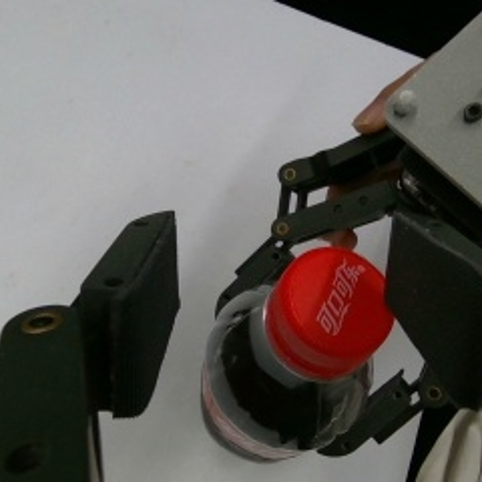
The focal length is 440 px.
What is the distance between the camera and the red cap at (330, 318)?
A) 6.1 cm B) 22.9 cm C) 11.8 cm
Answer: C
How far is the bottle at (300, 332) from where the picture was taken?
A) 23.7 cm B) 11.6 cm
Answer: B
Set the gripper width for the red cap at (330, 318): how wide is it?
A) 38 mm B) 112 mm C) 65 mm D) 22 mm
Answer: A
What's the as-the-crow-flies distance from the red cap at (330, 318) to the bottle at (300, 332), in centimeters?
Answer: 0.9 cm.
